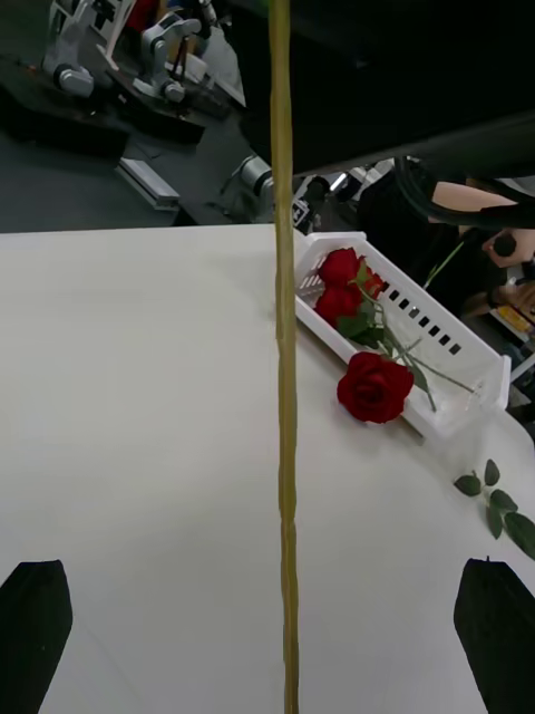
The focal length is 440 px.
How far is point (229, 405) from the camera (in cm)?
46.8
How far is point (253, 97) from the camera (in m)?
0.12
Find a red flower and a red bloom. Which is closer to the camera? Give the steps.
Red flower: pixel (368, 385), depth ~ 55.5 cm
Red bloom: pixel (340, 266), depth ~ 70.9 cm
Comparison: 55.5 < 70.9
Closer to the camera: red flower
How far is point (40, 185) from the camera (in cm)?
205.1
